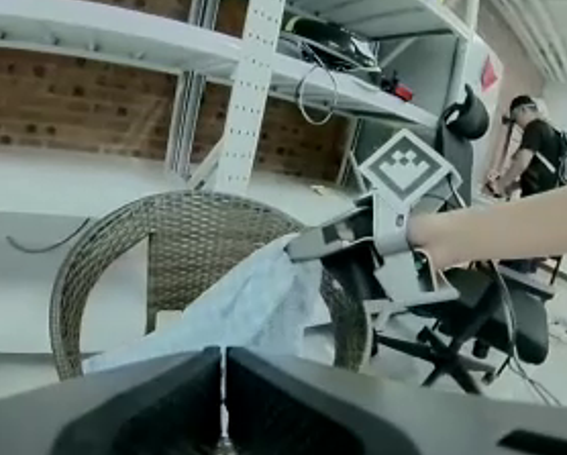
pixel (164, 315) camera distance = 63.8 centimetres.
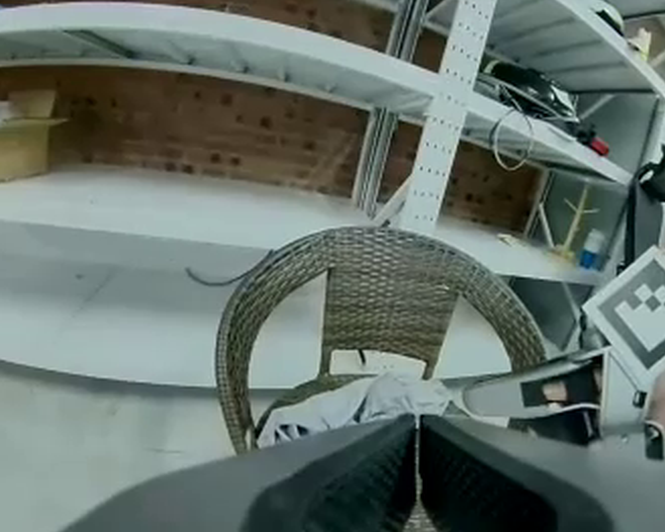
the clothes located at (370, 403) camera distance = 50.0 centimetres.
